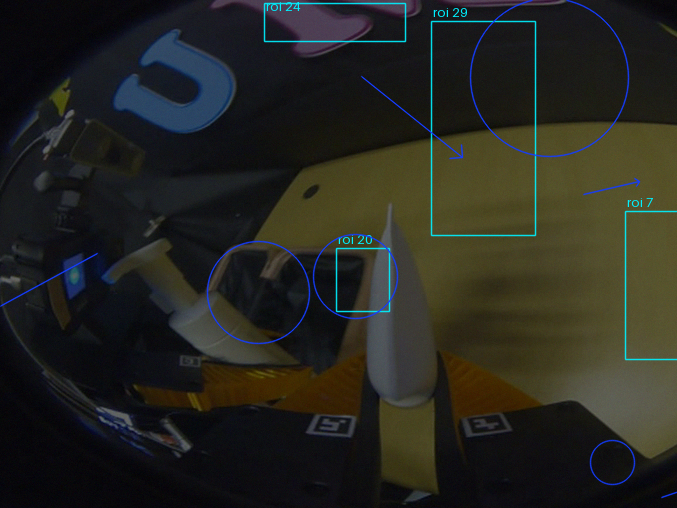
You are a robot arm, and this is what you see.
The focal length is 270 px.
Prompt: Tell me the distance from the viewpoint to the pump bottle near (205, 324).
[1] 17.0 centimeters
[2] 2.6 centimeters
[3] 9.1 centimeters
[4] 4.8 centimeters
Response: 1

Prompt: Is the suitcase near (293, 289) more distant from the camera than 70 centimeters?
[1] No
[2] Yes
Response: 1

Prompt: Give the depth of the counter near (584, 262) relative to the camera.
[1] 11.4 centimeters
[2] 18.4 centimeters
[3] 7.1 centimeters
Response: 2

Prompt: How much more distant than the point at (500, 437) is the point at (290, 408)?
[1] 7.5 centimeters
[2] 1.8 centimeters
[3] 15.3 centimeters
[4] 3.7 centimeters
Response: 4

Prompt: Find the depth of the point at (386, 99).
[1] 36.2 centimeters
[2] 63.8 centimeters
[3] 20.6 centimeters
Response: 1

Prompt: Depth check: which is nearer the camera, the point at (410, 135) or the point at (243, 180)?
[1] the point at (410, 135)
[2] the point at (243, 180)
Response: 1

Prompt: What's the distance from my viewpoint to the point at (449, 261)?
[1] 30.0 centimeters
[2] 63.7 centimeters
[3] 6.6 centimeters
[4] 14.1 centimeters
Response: 1

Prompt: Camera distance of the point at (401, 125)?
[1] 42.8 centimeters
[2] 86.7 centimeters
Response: 1

